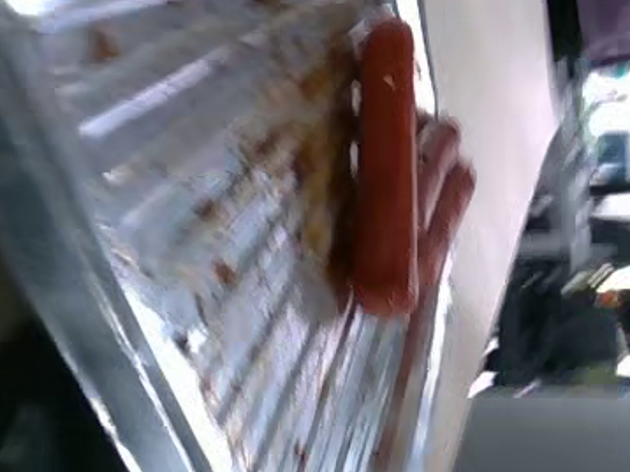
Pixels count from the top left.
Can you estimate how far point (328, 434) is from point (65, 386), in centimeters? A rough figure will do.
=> 8
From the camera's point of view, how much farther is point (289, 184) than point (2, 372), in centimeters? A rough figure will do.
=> 6
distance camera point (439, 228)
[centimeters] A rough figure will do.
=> 18
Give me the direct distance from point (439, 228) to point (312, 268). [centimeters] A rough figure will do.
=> 6
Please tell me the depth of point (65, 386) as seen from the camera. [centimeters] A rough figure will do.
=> 7
